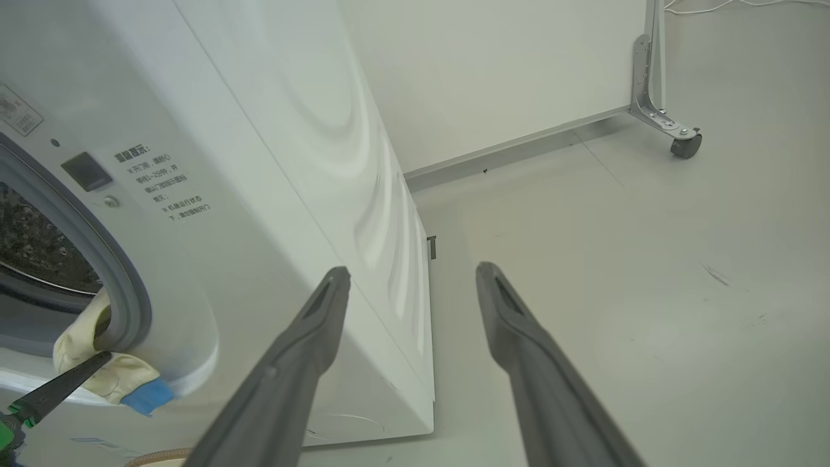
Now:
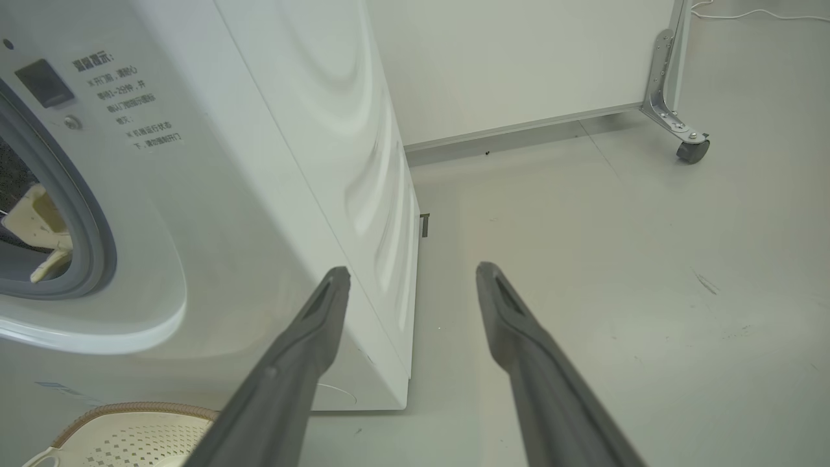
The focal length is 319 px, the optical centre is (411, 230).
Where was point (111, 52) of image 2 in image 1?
[147, 144]
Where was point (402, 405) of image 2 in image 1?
[429, 429]
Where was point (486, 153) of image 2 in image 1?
[484, 171]
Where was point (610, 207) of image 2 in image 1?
[612, 210]
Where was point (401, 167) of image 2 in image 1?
[403, 194]
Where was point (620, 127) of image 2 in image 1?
[613, 131]
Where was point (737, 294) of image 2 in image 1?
[748, 283]
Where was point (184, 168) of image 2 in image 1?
[213, 232]
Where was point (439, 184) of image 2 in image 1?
[443, 206]
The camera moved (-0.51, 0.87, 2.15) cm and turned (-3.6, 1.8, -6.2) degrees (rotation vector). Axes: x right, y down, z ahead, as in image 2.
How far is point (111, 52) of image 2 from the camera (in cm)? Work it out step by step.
Match in image 1: (147, 144)
Lens distortion: too large to triangulate
Depth by eye ≈ 13.4 cm
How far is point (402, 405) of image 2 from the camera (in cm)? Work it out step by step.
Match in image 1: (429, 429)
Lens distortion: small
With the camera's turn undone = (429, 429) rotated by (3.6, -1.8, 6.2) degrees = (399, 402)
Shift in x = 399 - 402 = -3 px, too small to triangulate
Depth by eye ≈ 39.0 cm
